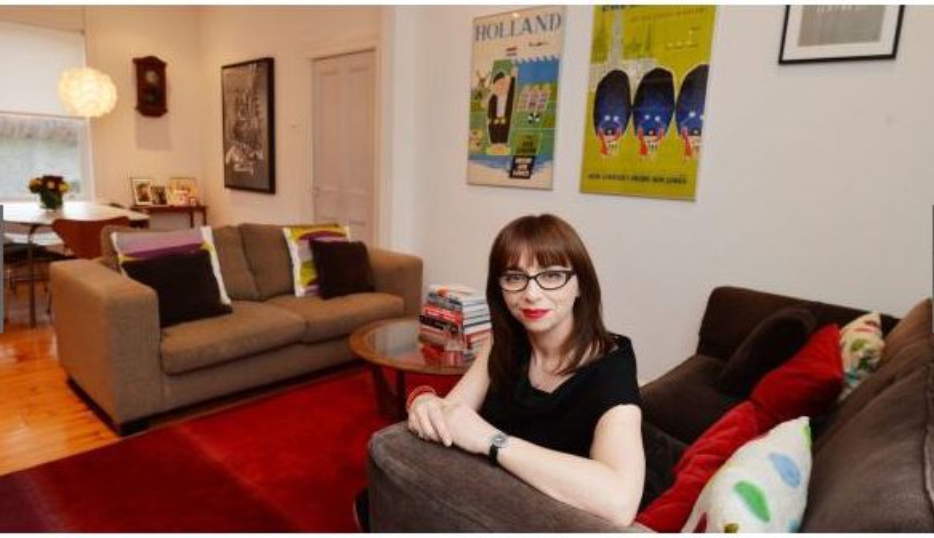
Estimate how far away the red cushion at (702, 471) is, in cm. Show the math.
Edge pixels: (754, 404), (649, 529)
Physical span ≈ 32.9 cm
Apparent span = √((754 − 649)² + (529 − 404)²) = 163 px
Focal length ≈ 570 px
Distance from the camera = focal length × physical span / apparent span = 570 × 32.9 / 163 = 115.0 cm
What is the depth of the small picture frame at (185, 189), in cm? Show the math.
Edge pixels: (167, 190), (199, 190)
Physical span ≈ 34.6 cm
Apparent span = 199 − 167 = 32 px
Distance from the camera = focal length × physical span / apparent span = 570 × 34.6 / 32 = 616.3 cm
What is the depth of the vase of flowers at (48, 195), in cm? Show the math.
Edge pixels: (28, 187), (69, 187)
Physical span ≈ 31.8 cm
Apparent span = 69 − 28 = 41 px
Distance from the camera = focal length × physical span / apparent span = 570 × 31.8 / 41 = 442.1 cm
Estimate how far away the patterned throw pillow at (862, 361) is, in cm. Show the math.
Edge pixels: (876, 312), (840, 400)
Physical span ≈ 28.4 cm
Apparent span = √((876 − 840)² + (400 − 312)²) = 95 px
Distance from the camera = focal length × physical span / apparent span = 570 × 28.4 / 95 = 170.4 cm
